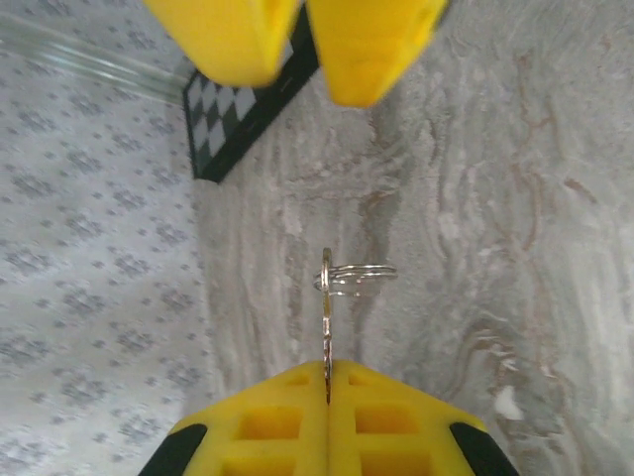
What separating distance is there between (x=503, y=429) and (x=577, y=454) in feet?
0.14

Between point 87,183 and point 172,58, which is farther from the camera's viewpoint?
point 172,58

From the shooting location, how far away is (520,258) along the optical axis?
264mm

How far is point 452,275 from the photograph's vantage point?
301 millimetres

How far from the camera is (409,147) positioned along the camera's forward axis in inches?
13.47

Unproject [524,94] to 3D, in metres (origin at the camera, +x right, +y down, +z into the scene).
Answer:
(0.143, -0.101, 0.271)

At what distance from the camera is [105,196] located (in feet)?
2.02

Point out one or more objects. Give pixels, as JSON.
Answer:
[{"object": "key", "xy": [327, 317]}]

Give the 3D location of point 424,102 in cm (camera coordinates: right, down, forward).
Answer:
(8.9, -11.7, 33.4)

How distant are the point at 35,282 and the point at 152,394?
0.21 metres

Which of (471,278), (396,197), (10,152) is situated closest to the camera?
(471,278)

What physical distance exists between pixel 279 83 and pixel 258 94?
3.3 cm

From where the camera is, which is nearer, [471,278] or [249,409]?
[249,409]

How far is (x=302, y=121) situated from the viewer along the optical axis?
0.46 metres

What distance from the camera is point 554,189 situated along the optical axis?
252 millimetres

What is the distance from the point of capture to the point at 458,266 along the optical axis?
0.30 meters

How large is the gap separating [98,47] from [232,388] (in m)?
0.62

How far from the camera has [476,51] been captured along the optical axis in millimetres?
301
